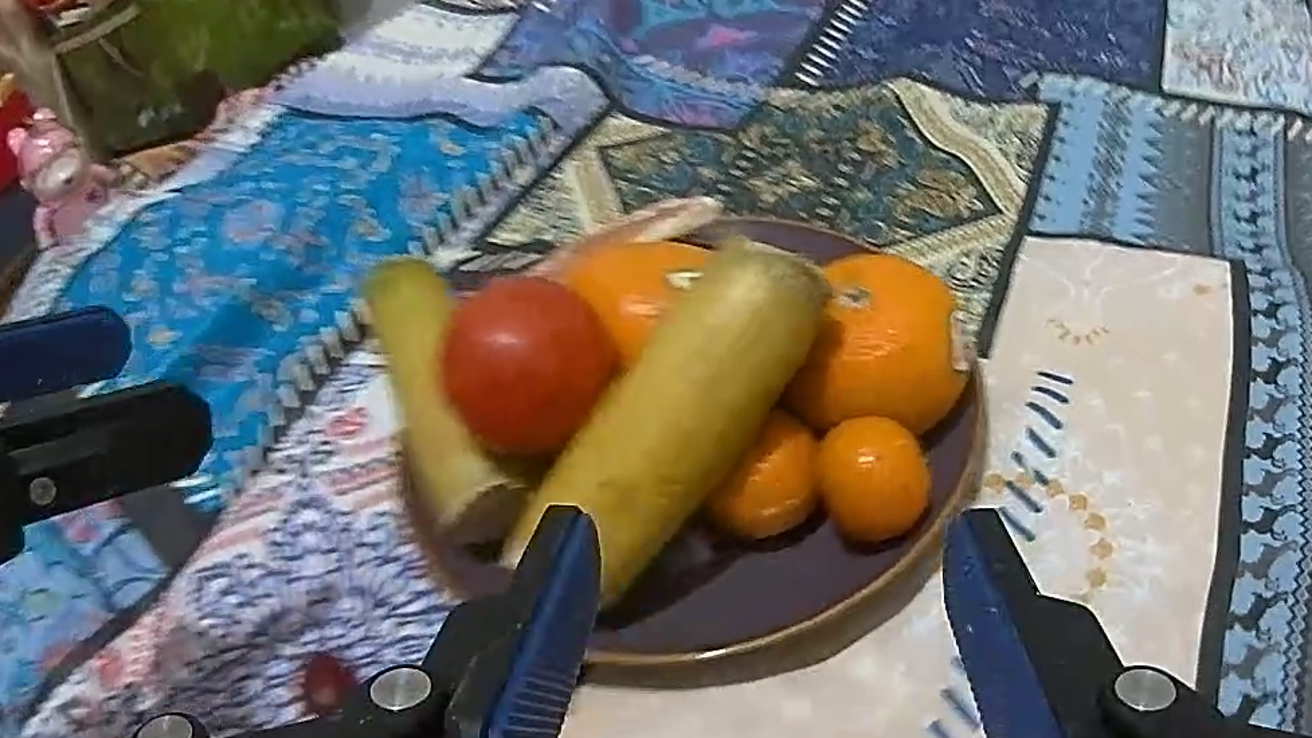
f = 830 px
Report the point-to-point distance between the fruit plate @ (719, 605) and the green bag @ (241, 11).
About 1561 millimetres.
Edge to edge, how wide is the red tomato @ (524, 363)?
Something like 46 millimetres.
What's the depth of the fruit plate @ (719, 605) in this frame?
218 millimetres, roughly.
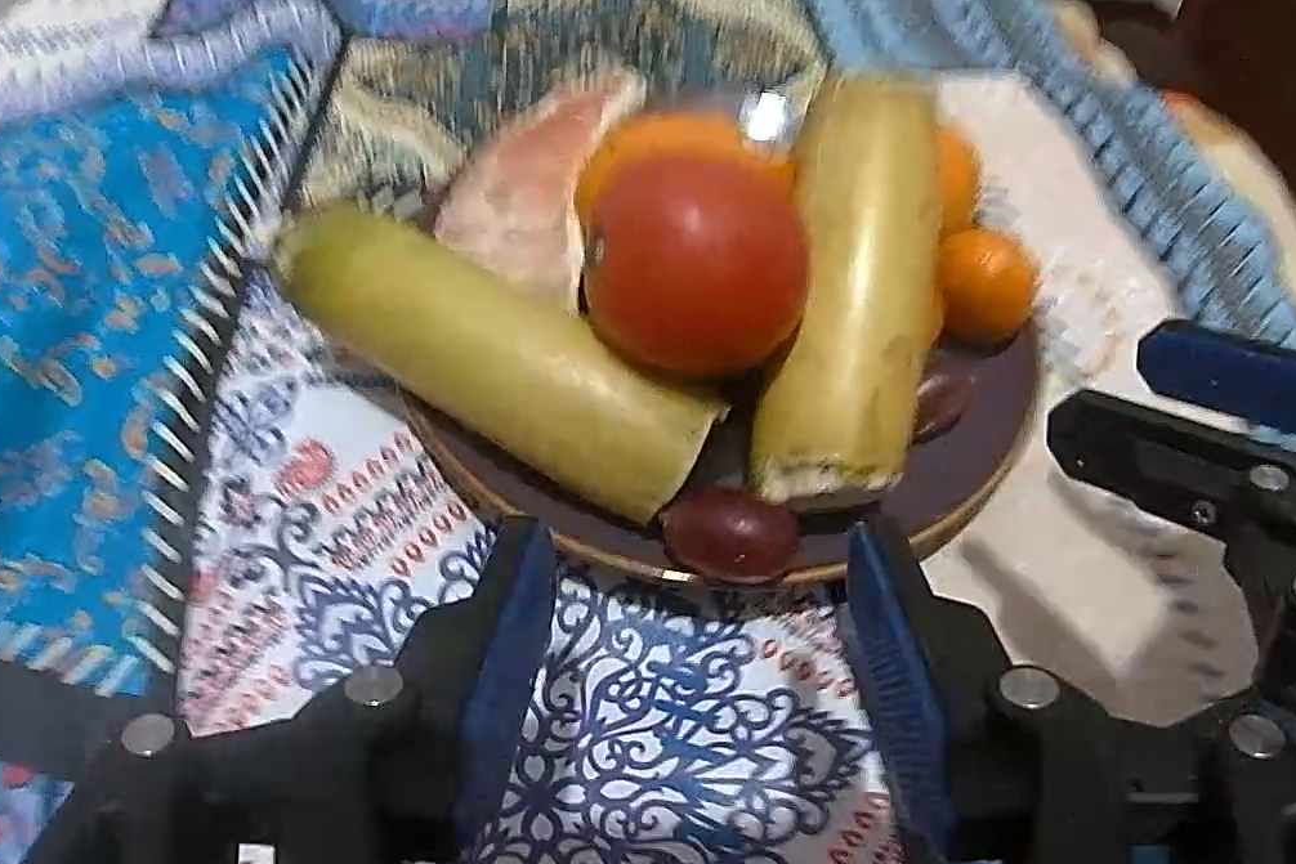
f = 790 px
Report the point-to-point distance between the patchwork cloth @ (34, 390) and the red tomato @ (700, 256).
About 208 millimetres.
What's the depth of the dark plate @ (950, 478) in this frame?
191 millimetres, roughly.
